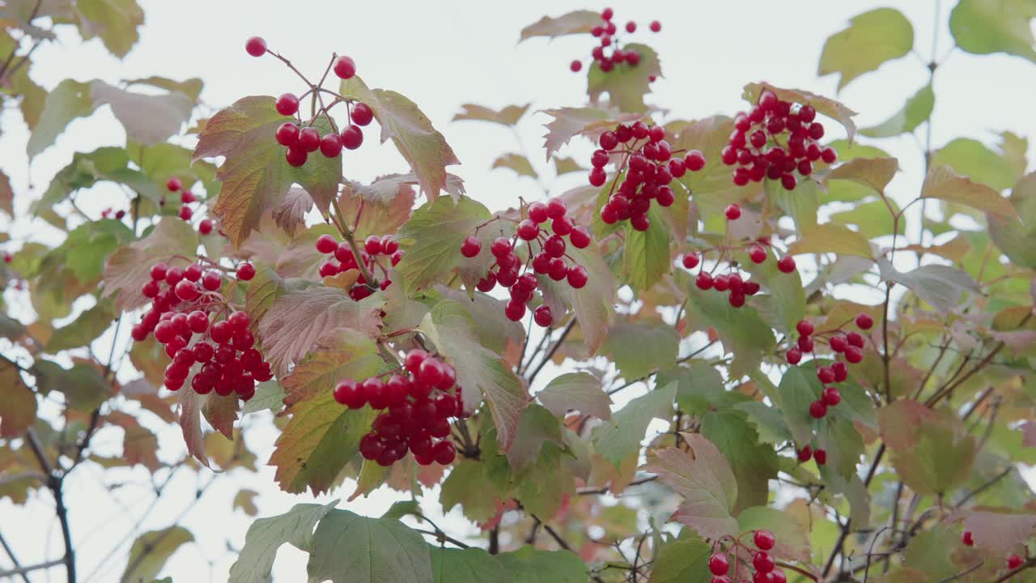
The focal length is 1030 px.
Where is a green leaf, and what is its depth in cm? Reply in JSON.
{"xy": [321, 415], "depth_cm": 42.3}
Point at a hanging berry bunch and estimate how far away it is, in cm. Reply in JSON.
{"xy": [200, 332], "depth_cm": 44.2}
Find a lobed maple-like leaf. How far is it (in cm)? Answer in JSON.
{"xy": [259, 166], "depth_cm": 43.4}
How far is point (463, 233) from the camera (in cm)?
46.7
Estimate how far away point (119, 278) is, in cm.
56.1
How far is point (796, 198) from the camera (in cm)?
60.6
